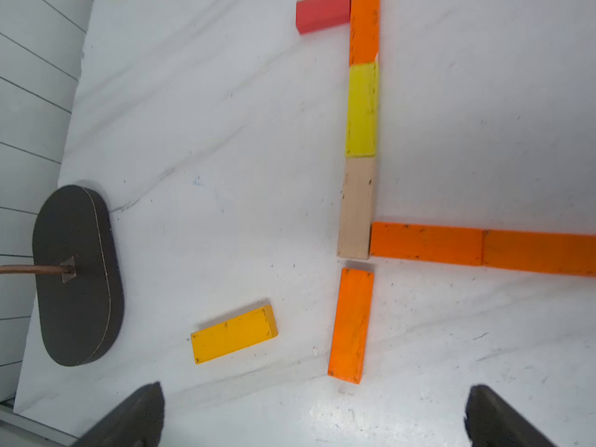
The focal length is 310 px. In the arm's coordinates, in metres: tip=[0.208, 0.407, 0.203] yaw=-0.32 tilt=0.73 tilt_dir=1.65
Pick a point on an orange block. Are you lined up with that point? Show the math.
Orange block: at (350, 324)
Where the gripper would land if lowered vertically: (386, 331)
Offset right in the picture ≈ -0.028 m
Offset up in the picture ≈ 0.005 m
Picture right, in the arm's axes = (cos(yaw), sin(yaw)) = (cos(-0.32), sin(-0.32)) = (0.949, -0.315)
Picture up, in the arm's axes = (-sin(yaw), cos(yaw)) = (0.315, 0.949)
Move = offset right × picture right + offset up × picture up = -0.028 × (0.949, -0.315) + 0.005 × (0.315, 0.949) = (-0.025, 0.014) m
New position = tip + move = (0.208, 0.407) + (-0.025, 0.014) = (0.183, 0.421) m
Distance to move = √((-0.025)² + 0.014²) = 0.029 m
Lined up (within 0.02 m)? 0.029 ≥ 0.02, so no
